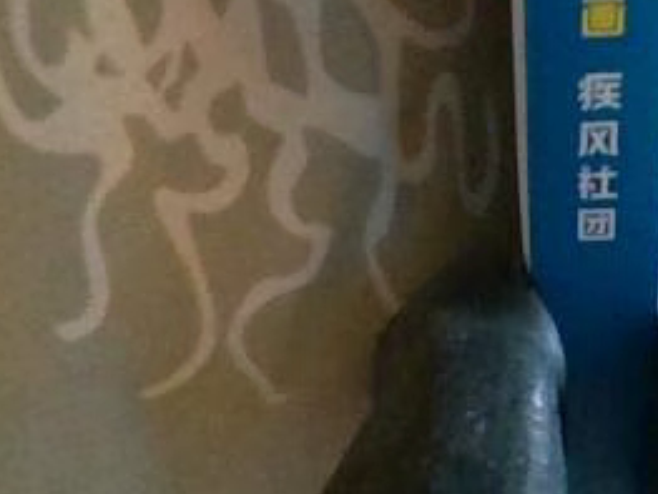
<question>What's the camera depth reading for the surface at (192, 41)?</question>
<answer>approx. 8 cm</answer>
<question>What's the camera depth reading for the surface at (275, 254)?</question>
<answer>approx. 8 cm</answer>
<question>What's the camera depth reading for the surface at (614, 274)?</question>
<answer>approx. 8 cm</answer>
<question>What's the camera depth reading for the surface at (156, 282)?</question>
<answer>approx. 8 cm</answer>
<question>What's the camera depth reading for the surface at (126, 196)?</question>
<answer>approx. 8 cm</answer>
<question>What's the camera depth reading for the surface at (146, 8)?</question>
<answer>approx. 8 cm</answer>
